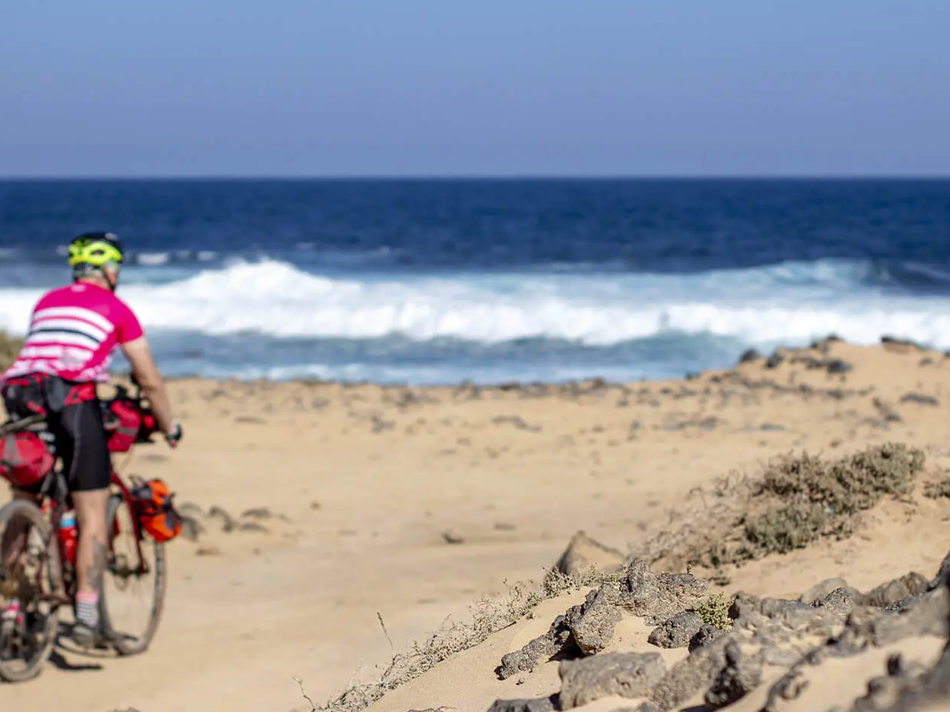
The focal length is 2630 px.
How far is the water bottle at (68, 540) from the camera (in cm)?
1217.2
